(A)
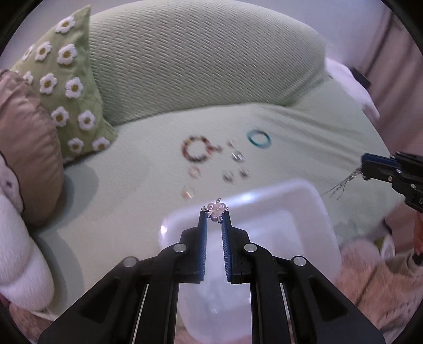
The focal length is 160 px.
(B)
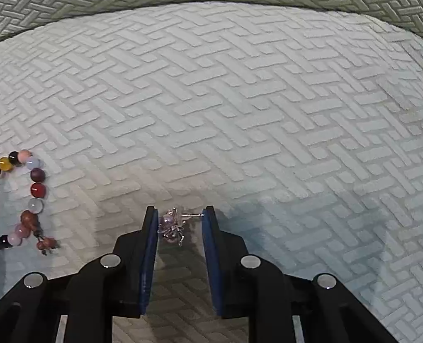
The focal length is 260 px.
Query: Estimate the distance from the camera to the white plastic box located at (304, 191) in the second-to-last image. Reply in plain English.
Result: The distance from the camera to the white plastic box located at (304, 191) in the second-to-last image is 273 millimetres.
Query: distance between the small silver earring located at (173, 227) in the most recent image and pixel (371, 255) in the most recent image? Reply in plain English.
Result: The distance from the small silver earring located at (173, 227) in the most recent image to pixel (371, 255) in the most recent image is 105 millimetres.
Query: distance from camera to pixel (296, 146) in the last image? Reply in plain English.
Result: Pixel (296, 146) in the last image sits 129 millimetres from the camera.
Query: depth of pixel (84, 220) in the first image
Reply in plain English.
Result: Judging by eye, pixel (84, 220) in the first image is 261 millimetres from the camera.
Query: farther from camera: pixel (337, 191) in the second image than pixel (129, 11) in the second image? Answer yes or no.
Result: No
